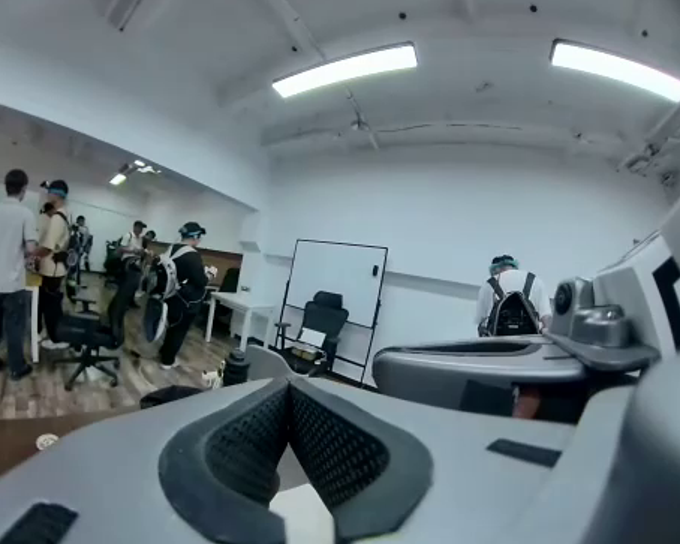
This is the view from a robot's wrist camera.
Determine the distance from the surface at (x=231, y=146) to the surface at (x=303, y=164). around 1.11 meters
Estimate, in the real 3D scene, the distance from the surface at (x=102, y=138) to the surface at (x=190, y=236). around 1.31 meters
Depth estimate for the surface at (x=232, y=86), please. around 2.11 meters
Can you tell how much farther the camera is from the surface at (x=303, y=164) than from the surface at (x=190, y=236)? around 1.35 meters
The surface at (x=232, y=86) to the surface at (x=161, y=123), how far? around 1.06 meters
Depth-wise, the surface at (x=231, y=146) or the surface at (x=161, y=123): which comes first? the surface at (x=161, y=123)
